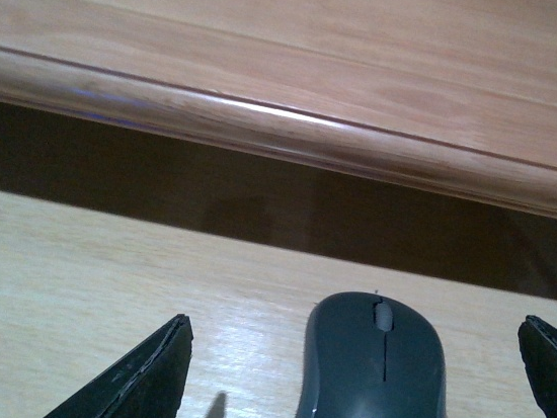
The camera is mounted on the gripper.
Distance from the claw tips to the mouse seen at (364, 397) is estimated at 38 mm.
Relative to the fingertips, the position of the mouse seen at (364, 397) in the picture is lower.
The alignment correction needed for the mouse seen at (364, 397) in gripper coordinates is 6 mm right and 36 mm down.
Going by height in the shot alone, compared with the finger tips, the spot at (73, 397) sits lower.
